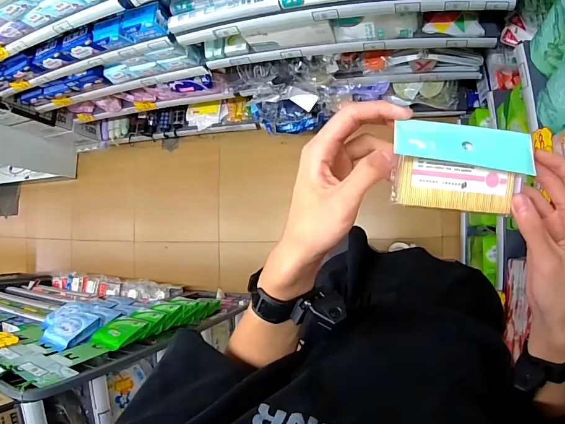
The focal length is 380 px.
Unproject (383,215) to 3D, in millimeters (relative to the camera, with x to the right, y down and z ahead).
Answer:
(449, 17, 1659)

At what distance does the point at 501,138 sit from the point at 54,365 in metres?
0.786

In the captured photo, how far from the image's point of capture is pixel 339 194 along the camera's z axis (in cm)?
28.3

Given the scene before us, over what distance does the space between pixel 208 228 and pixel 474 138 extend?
156.3cm

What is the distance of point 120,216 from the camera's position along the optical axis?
191.9 cm

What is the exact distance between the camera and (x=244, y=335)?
40.7 centimetres

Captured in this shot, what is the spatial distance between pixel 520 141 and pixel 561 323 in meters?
0.167

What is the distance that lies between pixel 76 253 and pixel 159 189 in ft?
2.351

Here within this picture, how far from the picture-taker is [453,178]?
0.952ft

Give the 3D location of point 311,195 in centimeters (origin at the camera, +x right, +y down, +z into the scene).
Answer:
(2.3, -1.3, 30.2)

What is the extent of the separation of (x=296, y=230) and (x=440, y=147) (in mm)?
134

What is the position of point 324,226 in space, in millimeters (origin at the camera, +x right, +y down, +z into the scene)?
(33, 11, 299)

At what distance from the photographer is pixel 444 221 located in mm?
1528

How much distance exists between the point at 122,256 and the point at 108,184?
41.1cm

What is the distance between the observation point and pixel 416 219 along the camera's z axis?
1573 millimetres

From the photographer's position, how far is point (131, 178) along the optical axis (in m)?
1.923

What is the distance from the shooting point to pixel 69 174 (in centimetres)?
204.1

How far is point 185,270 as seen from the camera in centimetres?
177.8
